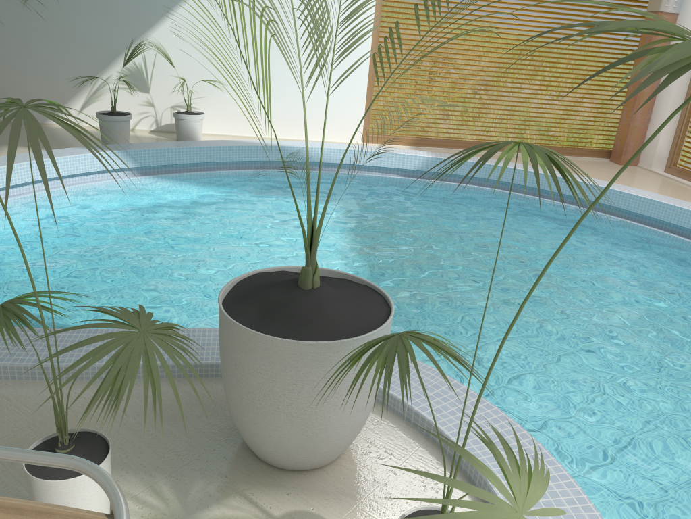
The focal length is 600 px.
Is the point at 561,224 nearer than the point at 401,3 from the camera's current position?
Yes

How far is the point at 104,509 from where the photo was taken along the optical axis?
74.4 inches

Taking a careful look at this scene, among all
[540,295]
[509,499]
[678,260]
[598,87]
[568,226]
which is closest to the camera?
[509,499]

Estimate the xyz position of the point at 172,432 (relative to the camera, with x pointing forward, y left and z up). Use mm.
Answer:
(2464, 713, -713)

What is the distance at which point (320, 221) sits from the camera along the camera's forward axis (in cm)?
210

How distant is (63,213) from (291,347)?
4.50 metres

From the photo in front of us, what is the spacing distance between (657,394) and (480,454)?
5.81ft

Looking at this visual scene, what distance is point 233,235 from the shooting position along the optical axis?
549 centimetres

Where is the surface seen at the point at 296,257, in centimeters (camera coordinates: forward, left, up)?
(511, 42, 1)

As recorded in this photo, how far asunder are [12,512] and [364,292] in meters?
1.46

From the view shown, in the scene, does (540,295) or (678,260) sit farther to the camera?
(678,260)

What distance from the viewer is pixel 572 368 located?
377 cm

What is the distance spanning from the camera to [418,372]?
152cm

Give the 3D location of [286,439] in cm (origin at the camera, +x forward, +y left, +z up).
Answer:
(214, 21, -64)

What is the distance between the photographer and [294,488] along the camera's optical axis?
2.23 meters

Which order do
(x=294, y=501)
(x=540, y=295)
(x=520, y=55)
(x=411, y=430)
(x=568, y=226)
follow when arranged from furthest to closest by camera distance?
1. (x=520, y=55)
2. (x=568, y=226)
3. (x=540, y=295)
4. (x=411, y=430)
5. (x=294, y=501)

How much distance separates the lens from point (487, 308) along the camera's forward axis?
4.49m

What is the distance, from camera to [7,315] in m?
1.73

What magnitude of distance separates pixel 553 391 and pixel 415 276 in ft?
5.61

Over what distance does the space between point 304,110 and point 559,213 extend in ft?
19.2

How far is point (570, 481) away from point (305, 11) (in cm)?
731

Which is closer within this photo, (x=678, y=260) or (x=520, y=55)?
(x=678, y=260)

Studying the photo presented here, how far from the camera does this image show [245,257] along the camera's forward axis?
501cm
